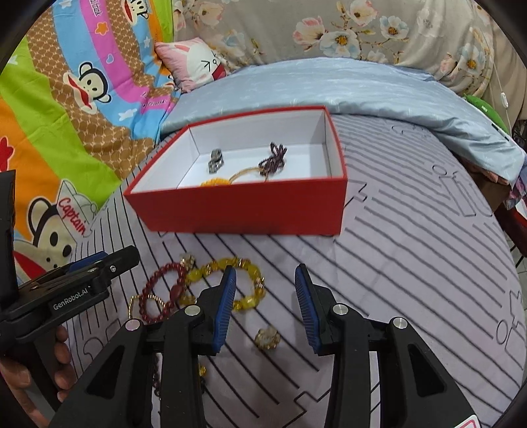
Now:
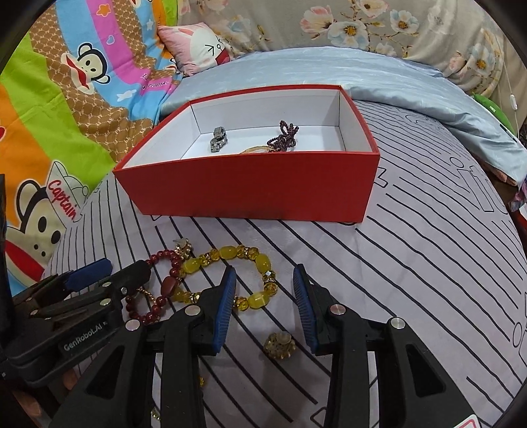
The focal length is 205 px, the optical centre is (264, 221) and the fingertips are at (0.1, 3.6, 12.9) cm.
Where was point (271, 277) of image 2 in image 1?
[261, 283]
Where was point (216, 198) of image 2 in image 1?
[214, 218]
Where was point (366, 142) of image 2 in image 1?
[340, 168]
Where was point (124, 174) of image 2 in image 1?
[133, 197]
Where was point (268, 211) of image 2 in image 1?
[260, 227]
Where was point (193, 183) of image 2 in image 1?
[194, 206]
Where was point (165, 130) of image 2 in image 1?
[167, 154]
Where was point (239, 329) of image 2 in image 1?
[235, 326]
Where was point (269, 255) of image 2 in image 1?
[259, 265]
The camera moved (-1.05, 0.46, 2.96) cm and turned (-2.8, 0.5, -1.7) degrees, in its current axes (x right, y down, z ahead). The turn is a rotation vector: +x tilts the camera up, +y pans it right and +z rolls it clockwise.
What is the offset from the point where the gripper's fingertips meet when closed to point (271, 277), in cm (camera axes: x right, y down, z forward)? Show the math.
In image 1: (261, 283)
Lens distortion: too large to triangulate
Estimated depth ≈ 13.6 cm
Right of the camera = (x - centre x) * depth / focal length = (271 - 264) * 13.6 / 205 = 0.5 cm
Down from the camera = (y - centre y) * depth / focal length = (277 - 221) * 13.6 / 205 = 3.7 cm
From the fingertips = (right, down, depth) - fingertips = (0.5, 3.7, 13.6) - (0.1, 3.6, 12.9) = (0.4, 0.1, 0.7) cm
If I closed now, would that point be between the fingertips? maybe
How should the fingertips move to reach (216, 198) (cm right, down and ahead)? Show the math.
In image 1: (214, 218)
Lens distortion: small
Corrected for the turn = (214, 218) rotated by (2.8, -0.5, 1.7) degrees = (212, 206)
Parallax in y = 206 - 198 = 8 px, too small to triangulate
Estimated depth ≈ 16.0 cm
Right of the camera ≈ -3.9 cm
Down from the camera ≈ -1.8 cm
From the fingertips = (right, down, depth) - fingertips = (-3.9, -1.8, 16.0) - (0.1, 3.6, 12.9) = (-4.0, -5.4, 3.1) cm
If I closed now, would that point be between the fingertips? no
